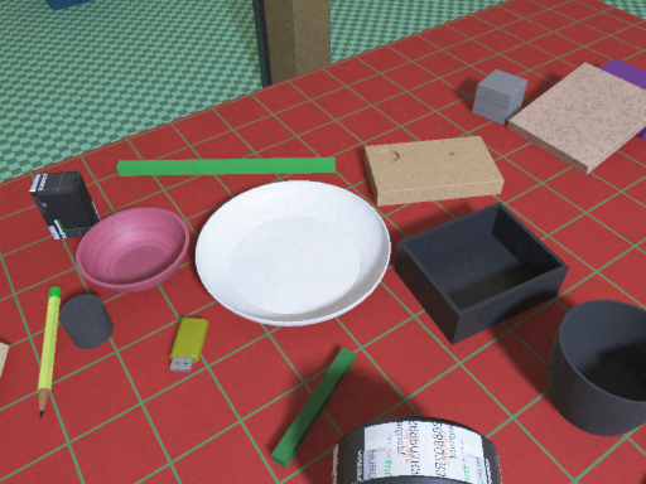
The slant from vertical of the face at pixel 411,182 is 89 degrees.
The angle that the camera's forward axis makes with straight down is 44 degrees.
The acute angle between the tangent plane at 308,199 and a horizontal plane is 38 degrees.
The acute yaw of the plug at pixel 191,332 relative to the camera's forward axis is 6 degrees.
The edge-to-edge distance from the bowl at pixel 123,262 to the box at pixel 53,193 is 0.018 m.
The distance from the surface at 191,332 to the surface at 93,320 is 0.065 m.
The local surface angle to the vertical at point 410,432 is 82 degrees.
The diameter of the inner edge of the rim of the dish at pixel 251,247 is 0.147 m.
